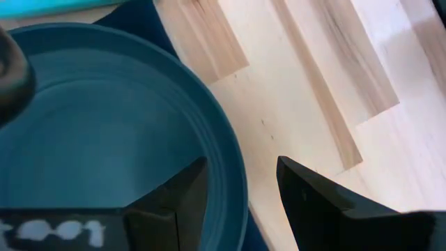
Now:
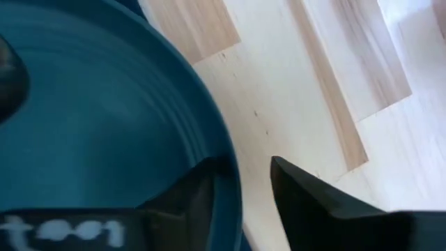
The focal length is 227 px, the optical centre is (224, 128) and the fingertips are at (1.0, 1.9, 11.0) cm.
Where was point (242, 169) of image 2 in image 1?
[252, 168]
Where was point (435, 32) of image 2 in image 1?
[417, 49]
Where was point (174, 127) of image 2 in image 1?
[193, 131]
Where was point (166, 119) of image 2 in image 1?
[187, 124]
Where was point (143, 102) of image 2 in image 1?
[168, 111]
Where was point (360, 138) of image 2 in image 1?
[354, 141]
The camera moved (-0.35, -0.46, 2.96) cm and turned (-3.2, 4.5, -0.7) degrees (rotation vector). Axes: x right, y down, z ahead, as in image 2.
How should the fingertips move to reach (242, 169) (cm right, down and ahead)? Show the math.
Same point in image 1: (252, 168)
Lens distortion: small
Without the rotation = (252, 168) rotated by (3.2, -4.5, 0.7) degrees = (233, 155)
Parallax in y = 155 - 169 = -14 px
Pixels from centre = 155 - 128 = 27 px
Depth = (focal length × move down - pixels from centre × move ahead) / parallax = (227 × (-0.46) - 27 × 2.96) / (-14) = (-104.42 - 79.92) / (-14) = -184.34 / (-14) = 13.2 cm
Right of the camera = (x - centre x) × depth / focal length = (242 - 224) × 13.2 / 227 = 1.0 cm
Down from the camera = (y - centre y) × depth / focal length = (169 - 128) × 13.2 / 227 = 2.4 cm
Offset = (right, down, depth) - fingertips = (1.0, 2.4, 13.2) - (1.0, 1.9, 11.0) = (0.0, 0.5, 2.2) cm
Is that point where the fingertips would close? no
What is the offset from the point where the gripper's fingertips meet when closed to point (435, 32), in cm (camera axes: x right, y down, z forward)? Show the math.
Same point in image 1: (417, 49)
Lens distortion: small
Without the rotation = (417, 49) rotated by (3.2, -4.5, 0.7) degrees = (393, 42)
Parallax in x = 393 - 435 = -42 px
Pixels from centre = 393 - 224 = 169 px
Depth = (focal length × move right - pixels from centre × move ahead) / parallax = (227 × (-0.35) - 169 × 2.96) / (-42) = (-79.45 - 500.24) / (-42) = -579.69 / (-42) = 13.8 cm
Right of the camera ≈ 13.0 cm
Down from the camera ≈ -5.9 cm
Offset = (right, down, depth) - fingertips = (13.0, -5.9, 13.8) - (1.0, 1.9, 11.0) = (12.0, -7.8, 2.8) cm
Is that point where the fingertips would close? no
